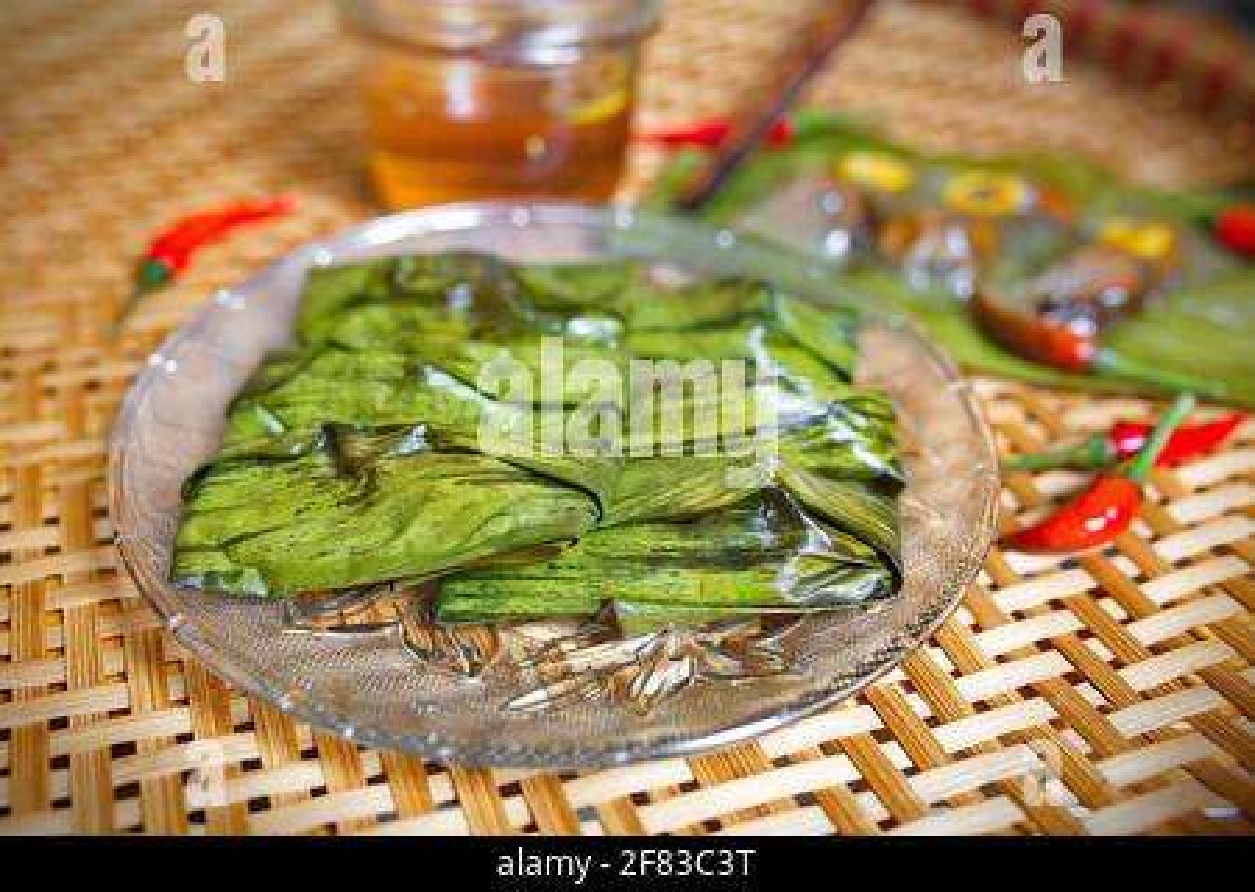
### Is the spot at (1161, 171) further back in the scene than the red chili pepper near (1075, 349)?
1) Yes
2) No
1

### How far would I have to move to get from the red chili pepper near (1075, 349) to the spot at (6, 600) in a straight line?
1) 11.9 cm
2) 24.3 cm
2

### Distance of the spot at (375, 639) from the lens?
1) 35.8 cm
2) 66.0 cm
1

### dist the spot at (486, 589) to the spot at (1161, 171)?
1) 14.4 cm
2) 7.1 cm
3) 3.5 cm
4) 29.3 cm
4

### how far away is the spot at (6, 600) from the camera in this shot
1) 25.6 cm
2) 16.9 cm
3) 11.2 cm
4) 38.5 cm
4

